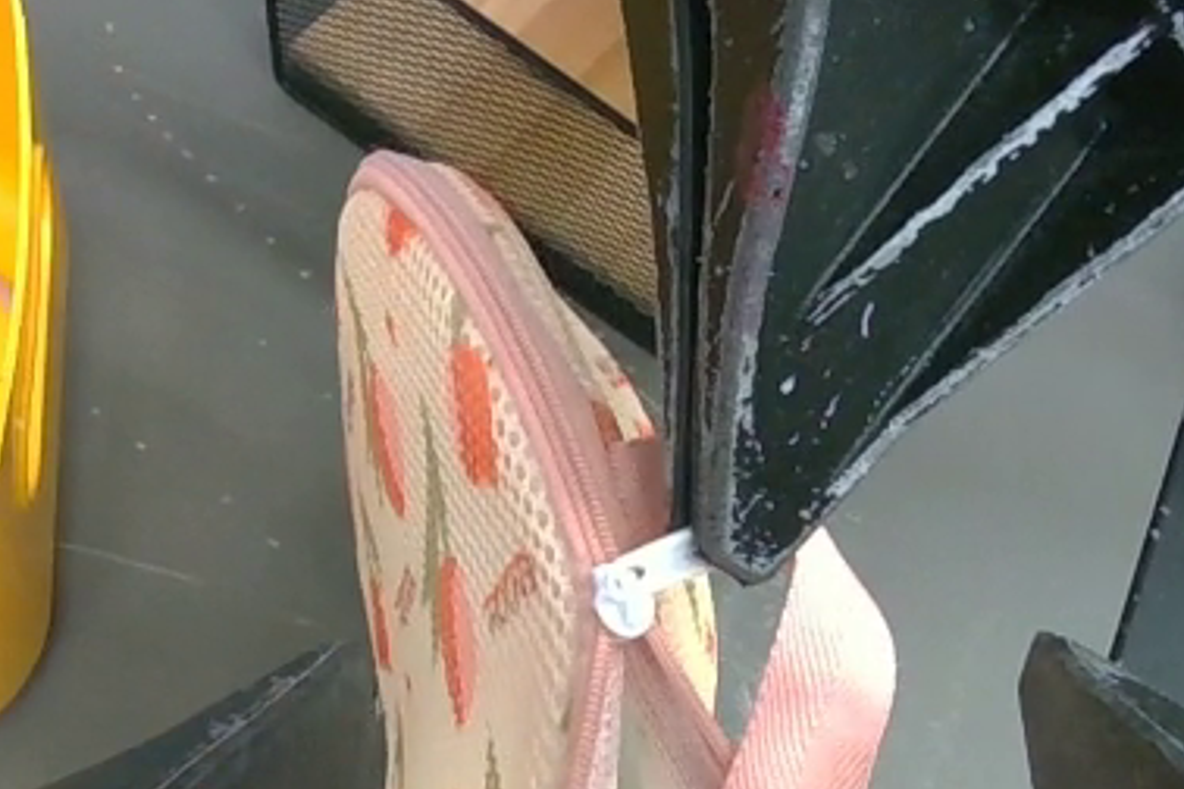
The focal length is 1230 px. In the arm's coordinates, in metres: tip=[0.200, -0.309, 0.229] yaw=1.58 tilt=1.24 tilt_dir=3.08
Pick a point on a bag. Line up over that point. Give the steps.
Bag: pixel (483, 702)
Where the gripper would land: (679, 685)
Offset right in the image ≈ -0.024 m
Offset up in the image ≈ 0.004 m
Image right, in the arm's axes = (cos(yaw), sin(yaw)) = (cos(1.58), sin(1.58)) = (-0.009, 1.000)
Image up, in the arm's axes = (-sin(yaw), cos(yaw)) = (-1.000, -0.009)
Move = offset right × image right + offset up × image up = -0.024 × (-0.009, 1.000) + 0.004 × (-1.000, -0.009) = (-0.004, -0.024) m
Target = tip + move = (0.200, -0.309) + (-0.004, -0.024) = (0.196, -0.333) m
Distance to move = √((-0.004)² + (-0.024)²) = 0.024 m
Lined up to begin with (within 0.02 m)? 0.024 ≥ 0.02, so no
